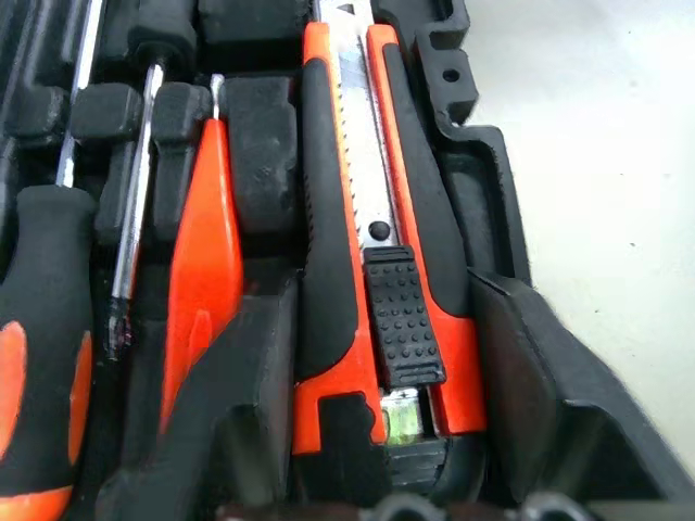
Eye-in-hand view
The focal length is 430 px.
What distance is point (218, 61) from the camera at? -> Roughly 5.2 inches
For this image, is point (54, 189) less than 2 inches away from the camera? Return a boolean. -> False
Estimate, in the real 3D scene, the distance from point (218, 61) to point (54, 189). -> Roughly 2.4 inches
